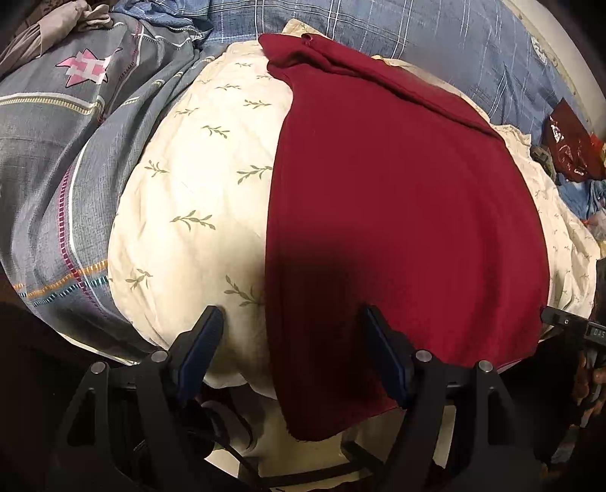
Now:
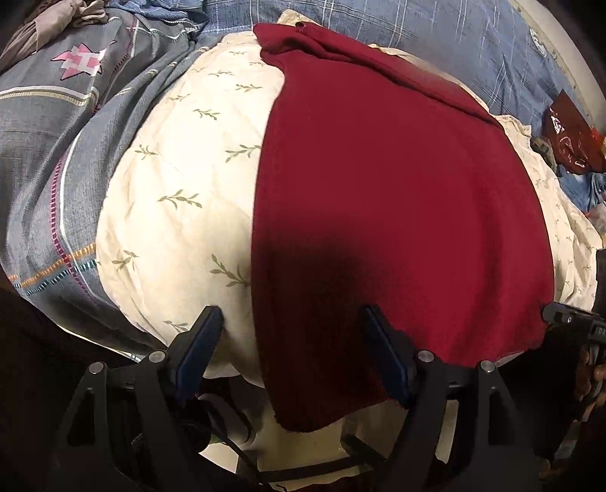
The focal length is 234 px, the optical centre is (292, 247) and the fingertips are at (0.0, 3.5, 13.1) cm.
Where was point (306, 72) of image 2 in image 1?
[313, 87]
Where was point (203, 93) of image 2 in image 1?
[211, 107]
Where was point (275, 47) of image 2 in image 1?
[282, 61]
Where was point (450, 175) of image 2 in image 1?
[450, 191]
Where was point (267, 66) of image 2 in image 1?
[275, 80]
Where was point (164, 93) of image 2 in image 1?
[171, 105]
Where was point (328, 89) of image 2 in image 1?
[335, 106]
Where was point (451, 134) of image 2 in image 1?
[452, 150]
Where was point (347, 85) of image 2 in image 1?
[352, 101]
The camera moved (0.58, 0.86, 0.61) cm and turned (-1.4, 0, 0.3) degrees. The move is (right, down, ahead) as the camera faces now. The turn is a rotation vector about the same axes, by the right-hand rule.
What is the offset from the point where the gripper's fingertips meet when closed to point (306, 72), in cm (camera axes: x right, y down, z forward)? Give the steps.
Same point in image 1: (313, 87)
Lens distortion: too large to triangulate
Depth by eye ≈ 17.2 cm
Right of the camera ≈ 1.4 cm
Down from the camera ≈ -16.2 cm
From the fingertips = (right, down, depth) − fingertips = (1.4, -16.2, 17.2) − (0.0, 3.5, 13.1) = (1.4, -19.7, 4.1) cm
If I closed now, would that point be between the fingertips? no
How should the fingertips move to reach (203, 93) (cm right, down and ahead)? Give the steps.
Same point in image 1: (211, 107)
Lens distortion: too large to triangulate
Depth by eye ≈ 15.9 cm
Right of the camera ≈ -7.7 cm
Down from the camera ≈ -13.3 cm
From the fingertips = (right, down, depth) − fingertips = (-7.7, -13.3, 15.9) − (0.0, 3.5, 13.1) = (-7.7, -16.8, 2.8) cm
If I closed now, would that point be between the fingertips? no
